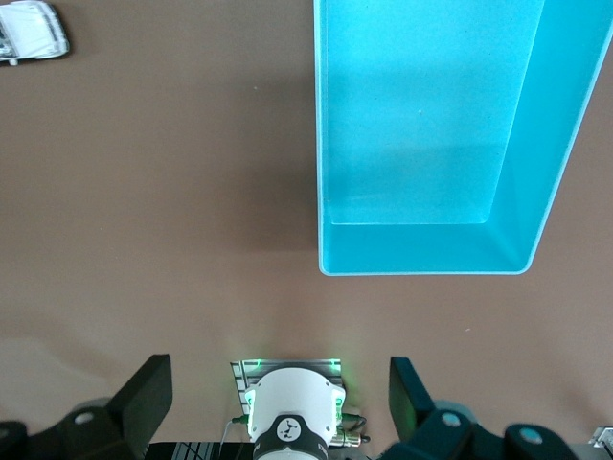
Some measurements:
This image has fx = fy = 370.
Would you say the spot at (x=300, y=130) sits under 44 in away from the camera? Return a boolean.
true
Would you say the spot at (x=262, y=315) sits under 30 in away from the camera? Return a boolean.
true
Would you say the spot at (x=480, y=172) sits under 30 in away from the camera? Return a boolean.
true
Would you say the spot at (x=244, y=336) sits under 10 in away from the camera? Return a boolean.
false
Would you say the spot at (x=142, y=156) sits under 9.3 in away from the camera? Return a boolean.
false
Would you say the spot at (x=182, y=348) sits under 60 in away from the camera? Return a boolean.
true
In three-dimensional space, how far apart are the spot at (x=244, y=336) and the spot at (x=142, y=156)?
13 in
